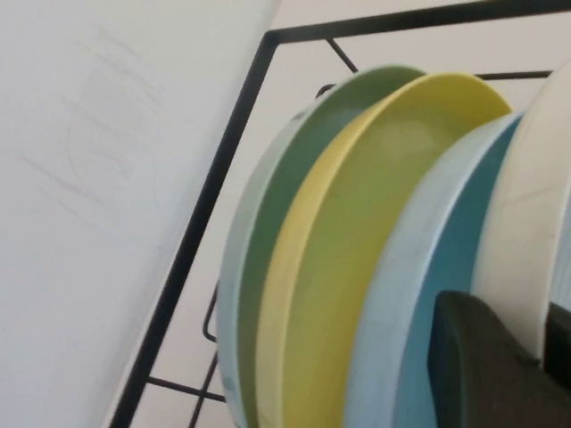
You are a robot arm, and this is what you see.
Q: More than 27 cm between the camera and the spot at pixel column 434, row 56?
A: Yes.
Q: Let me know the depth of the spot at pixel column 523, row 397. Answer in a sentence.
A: From the look of it, the spot at pixel column 523, row 397 is 7.5 cm from the camera.
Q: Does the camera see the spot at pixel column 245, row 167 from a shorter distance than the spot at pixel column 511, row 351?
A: No.
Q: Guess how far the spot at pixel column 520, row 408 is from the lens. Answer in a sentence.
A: In this image, the depth of the spot at pixel column 520, row 408 is roughly 7.1 cm.
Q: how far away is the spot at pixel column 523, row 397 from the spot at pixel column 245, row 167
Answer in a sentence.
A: Taking depth into account, the spot at pixel column 245, row 167 and the spot at pixel column 523, row 397 are 47.3 cm apart.
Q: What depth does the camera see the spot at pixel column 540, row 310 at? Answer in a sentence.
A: The camera is separated from the spot at pixel column 540, row 310 by 10.2 cm.
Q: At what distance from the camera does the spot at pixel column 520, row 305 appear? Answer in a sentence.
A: The scene depth at the spot at pixel column 520, row 305 is 10.5 cm.
